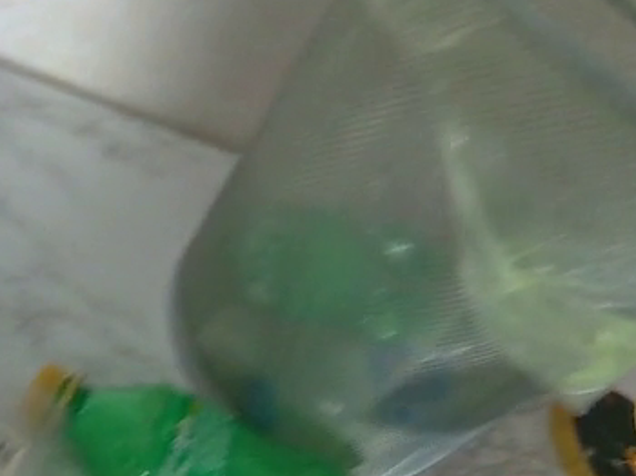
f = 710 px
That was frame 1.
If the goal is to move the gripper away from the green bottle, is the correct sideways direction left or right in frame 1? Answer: right
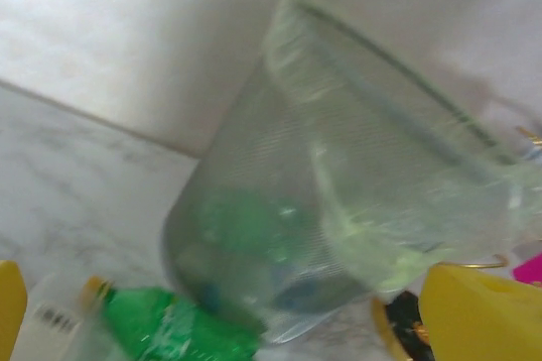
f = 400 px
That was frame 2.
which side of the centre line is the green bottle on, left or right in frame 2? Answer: left
